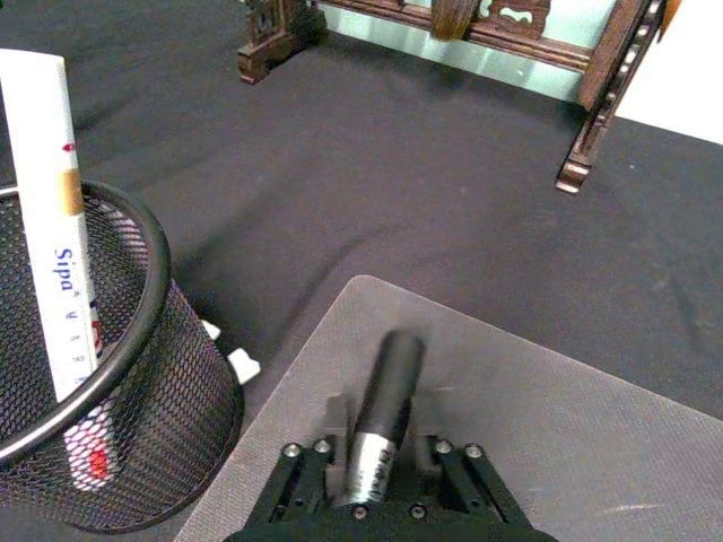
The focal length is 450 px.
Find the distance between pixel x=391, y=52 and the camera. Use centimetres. About 37.9 centimetres
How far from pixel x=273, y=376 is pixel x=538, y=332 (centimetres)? About 12.4 centimetres
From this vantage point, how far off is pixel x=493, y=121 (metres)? About 0.315 metres
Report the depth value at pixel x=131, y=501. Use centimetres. About 14.6 centimetres
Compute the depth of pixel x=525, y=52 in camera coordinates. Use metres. About 0.271 metres
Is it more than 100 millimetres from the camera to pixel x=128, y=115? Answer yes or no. Yes
